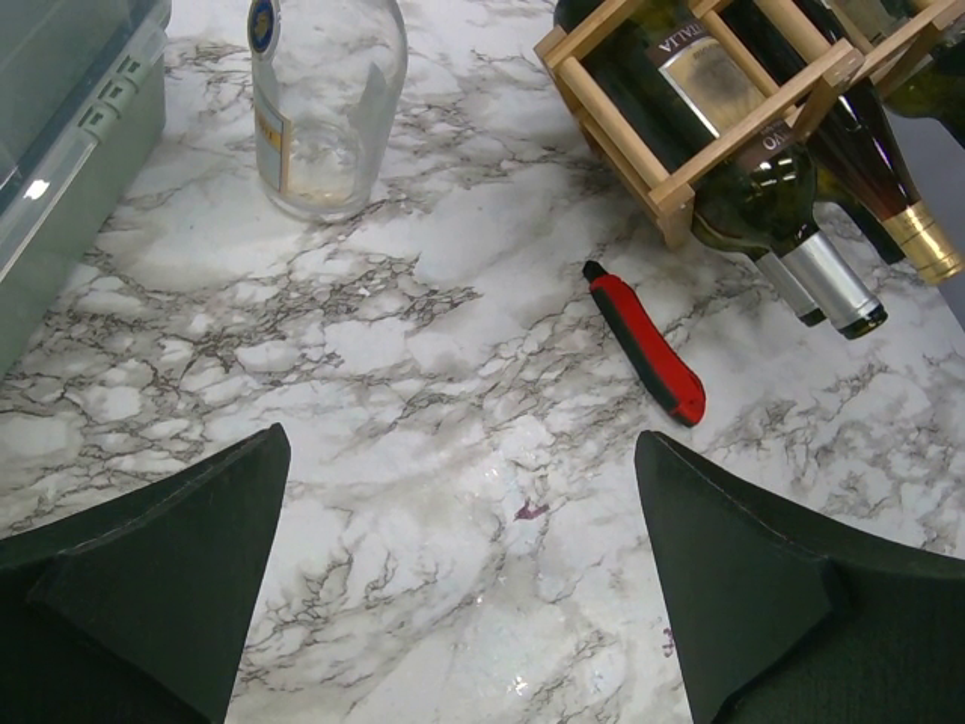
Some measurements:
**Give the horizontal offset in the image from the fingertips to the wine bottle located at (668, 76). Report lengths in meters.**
0.118 m right

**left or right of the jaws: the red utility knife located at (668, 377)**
right

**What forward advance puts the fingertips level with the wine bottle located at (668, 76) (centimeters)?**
28.7 cm

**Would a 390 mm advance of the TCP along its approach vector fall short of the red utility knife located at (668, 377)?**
no

